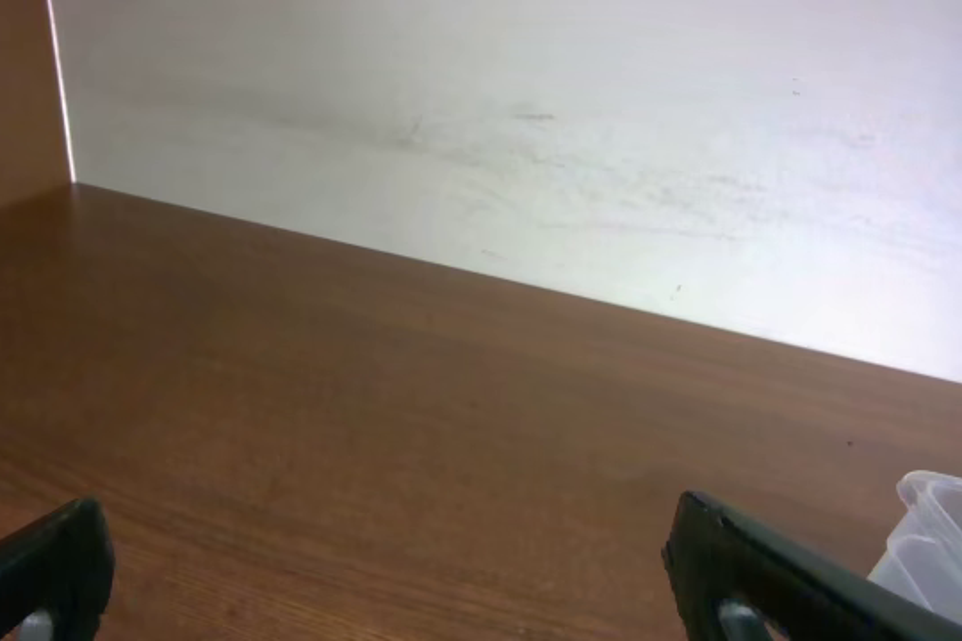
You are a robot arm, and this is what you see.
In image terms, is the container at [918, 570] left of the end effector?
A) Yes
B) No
B
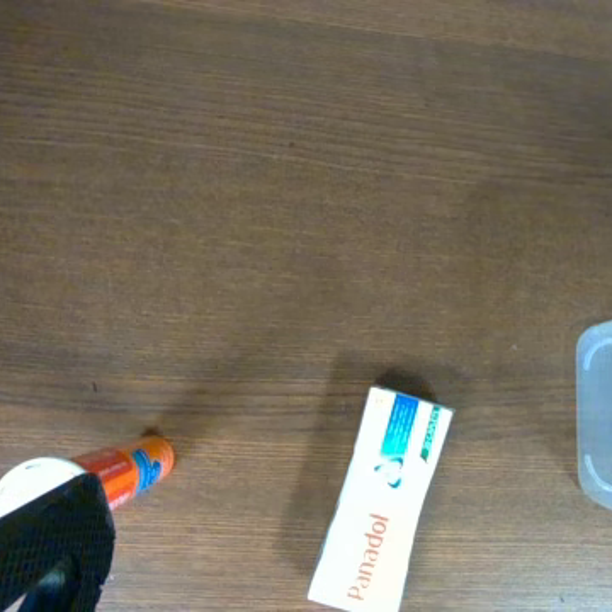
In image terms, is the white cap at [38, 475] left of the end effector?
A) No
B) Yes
B
